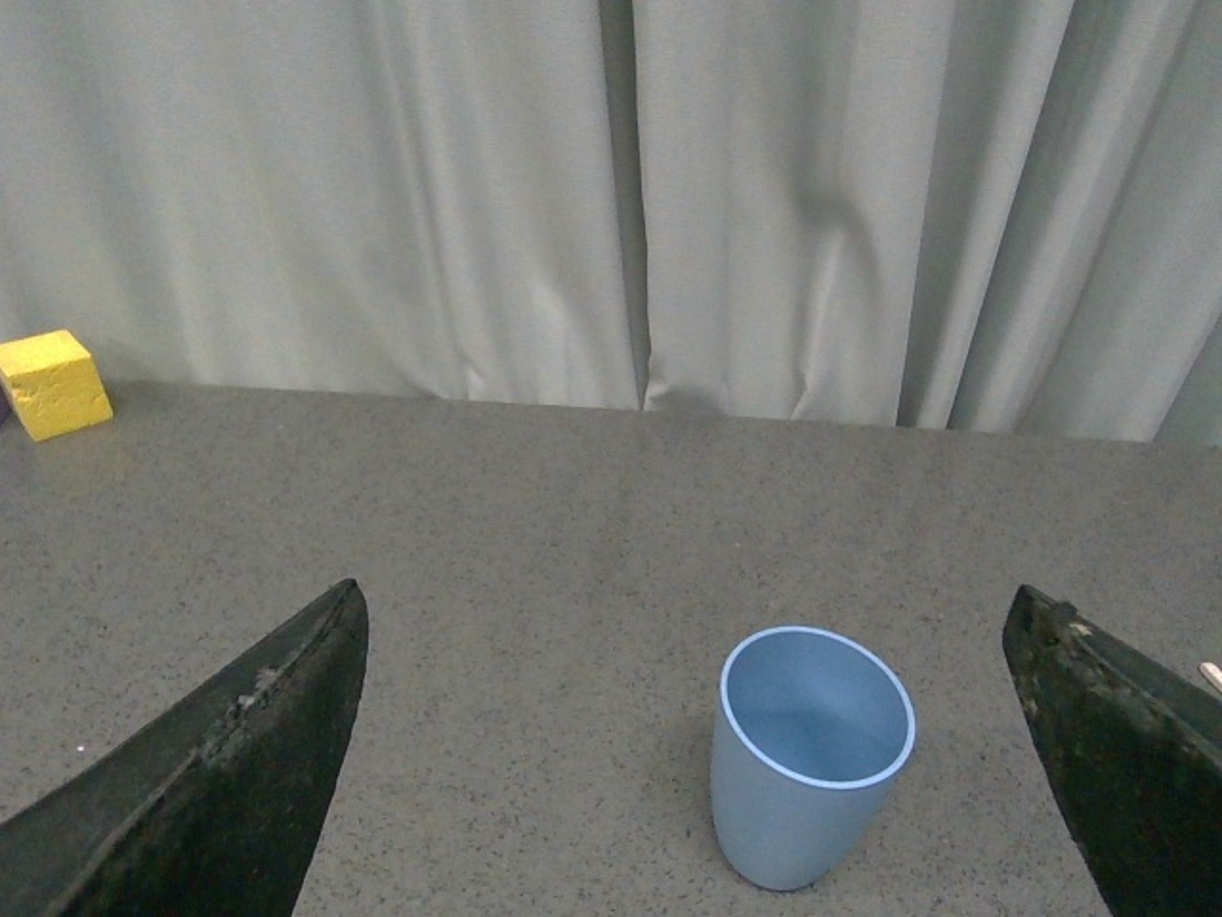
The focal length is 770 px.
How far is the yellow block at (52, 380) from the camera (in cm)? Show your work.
Physical size ~ 8.4 cm
Edges: (38, 335), (68, 431)
Size in pixels = sqrt((68 - 38)**2 + (431 - 335)**2) = 101 px
Depth = focal length * physical size / size in pixels = 770 * 8.4 / 101 = 64.0 cm
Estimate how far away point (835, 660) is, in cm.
33.5
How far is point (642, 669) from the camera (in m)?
0.444
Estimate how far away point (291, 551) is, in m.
0.514
